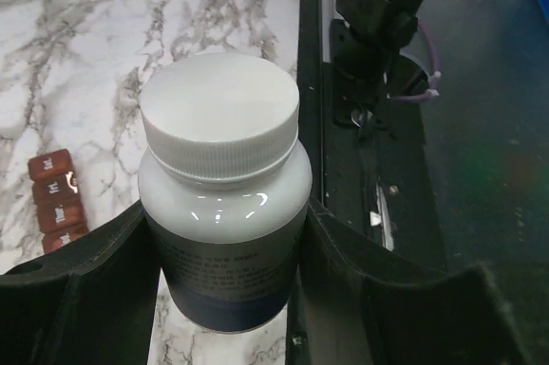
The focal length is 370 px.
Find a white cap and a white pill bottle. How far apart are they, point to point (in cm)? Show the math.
White cap: pixel (220, 111), depth ≈ 8.4 cm
White pill bottle: pixel (224, 178), depth ≈ 8.3 cm
Offset in the image plane ≈ 1.5 cm
Depth offset = 8.4 − 8.3 = 0.1 cm
Distance = √(offset in the image plane² + depth offset²) = √(1.5² + 0.1²) = 1.5 cm
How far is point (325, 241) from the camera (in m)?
0.095
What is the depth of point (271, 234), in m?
0.095
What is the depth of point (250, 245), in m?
0.094
